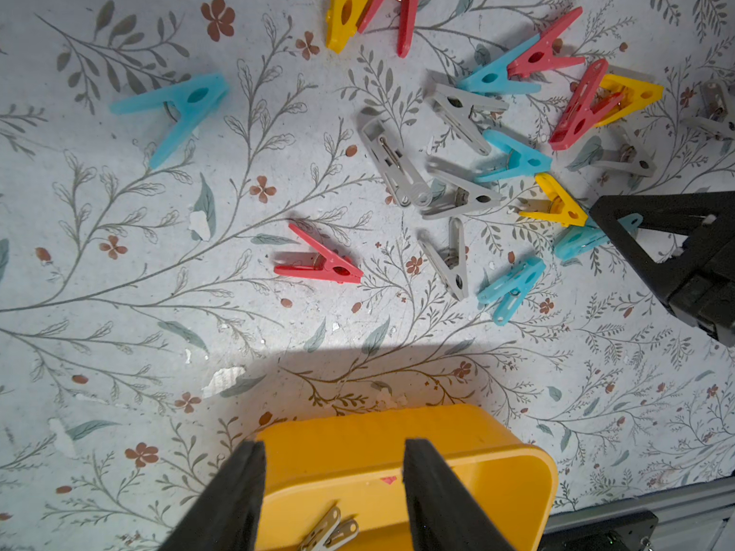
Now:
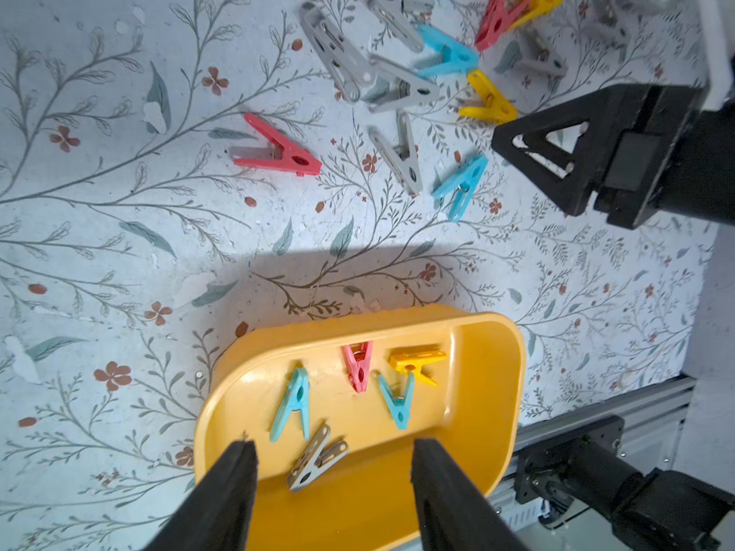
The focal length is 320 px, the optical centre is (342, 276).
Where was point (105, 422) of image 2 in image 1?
[131, 493]
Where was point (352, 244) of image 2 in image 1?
[385, 342]
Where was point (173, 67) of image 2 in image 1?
[222, 177]
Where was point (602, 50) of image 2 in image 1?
[702, 141]
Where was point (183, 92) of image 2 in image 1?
[230, 201]
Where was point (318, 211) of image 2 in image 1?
[353, 311]
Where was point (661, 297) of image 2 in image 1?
[724, 398]
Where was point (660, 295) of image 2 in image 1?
[724, 396]
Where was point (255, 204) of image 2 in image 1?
[290, 305]
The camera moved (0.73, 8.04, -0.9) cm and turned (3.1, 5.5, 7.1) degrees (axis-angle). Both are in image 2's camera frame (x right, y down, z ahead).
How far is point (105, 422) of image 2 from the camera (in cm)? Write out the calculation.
Same point in image 1: (131, 493)
Lens distortion: small, but non-square pixels can throw off triangulation
Depth: about 20.4 cm
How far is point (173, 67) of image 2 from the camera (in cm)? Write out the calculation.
Same point in image 1: (222, 177)
Lens distortion: small, but non-square pixels can throw off triangulation
Depth: about 18.4 cm
